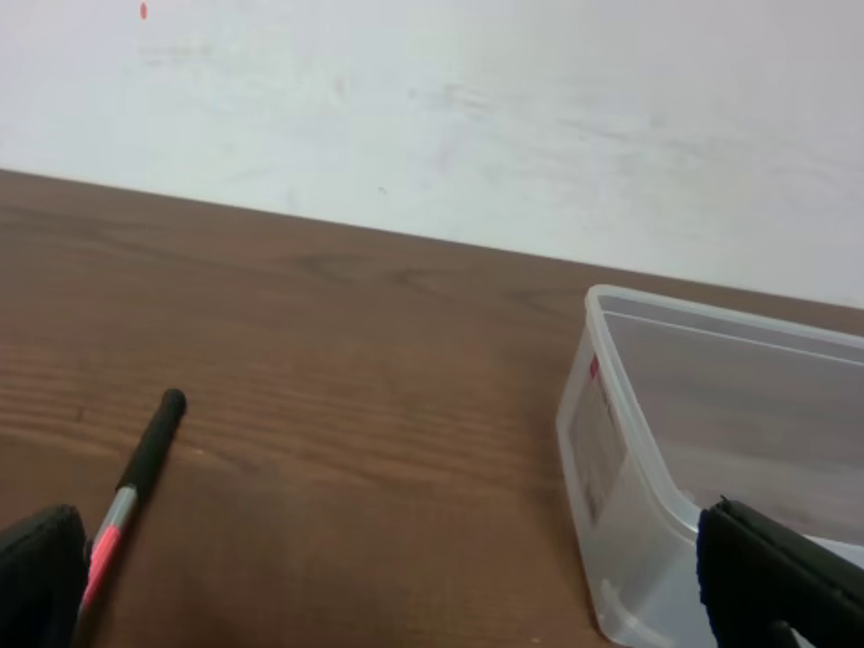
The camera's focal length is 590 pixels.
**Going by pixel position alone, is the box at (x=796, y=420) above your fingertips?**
yes

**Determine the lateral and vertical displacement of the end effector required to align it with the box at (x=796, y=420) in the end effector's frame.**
26 cm right / 16 cm down

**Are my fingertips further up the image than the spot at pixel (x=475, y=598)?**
yes

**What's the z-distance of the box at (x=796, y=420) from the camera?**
39 cm

